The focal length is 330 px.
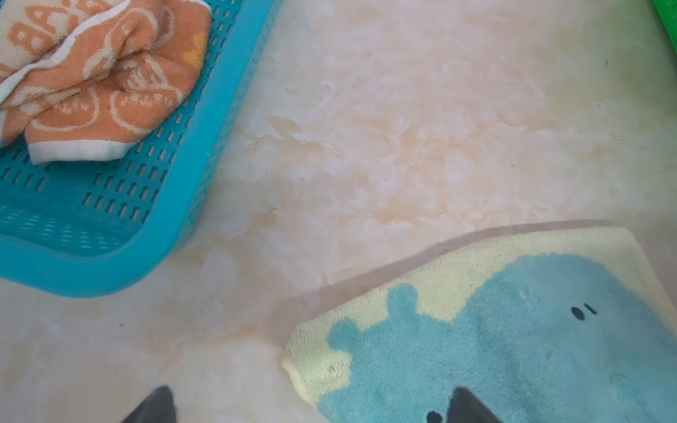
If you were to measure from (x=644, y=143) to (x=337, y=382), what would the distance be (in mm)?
302

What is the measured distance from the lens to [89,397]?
18.4 cm

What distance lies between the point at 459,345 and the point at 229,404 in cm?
14.2

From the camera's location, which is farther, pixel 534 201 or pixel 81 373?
pixel 534 201

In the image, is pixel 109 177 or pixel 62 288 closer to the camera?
pixel 62 288

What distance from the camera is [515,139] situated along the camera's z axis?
0.916 feet

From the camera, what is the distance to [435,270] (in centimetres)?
22.3

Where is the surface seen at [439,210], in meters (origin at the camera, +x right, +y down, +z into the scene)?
(0.072, -0.001, 0.251)

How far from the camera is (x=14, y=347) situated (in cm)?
18.6

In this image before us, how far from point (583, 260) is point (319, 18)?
10.65 inches

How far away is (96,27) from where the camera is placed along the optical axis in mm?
214

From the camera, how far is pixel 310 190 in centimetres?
24.4

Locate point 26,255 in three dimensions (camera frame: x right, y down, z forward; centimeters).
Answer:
(-11.2, 1.5, 10.9)

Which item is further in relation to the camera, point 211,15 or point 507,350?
point 211,15

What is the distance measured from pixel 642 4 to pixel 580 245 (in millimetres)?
260

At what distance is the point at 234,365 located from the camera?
0.656 feet

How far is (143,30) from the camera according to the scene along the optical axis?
21.9cm
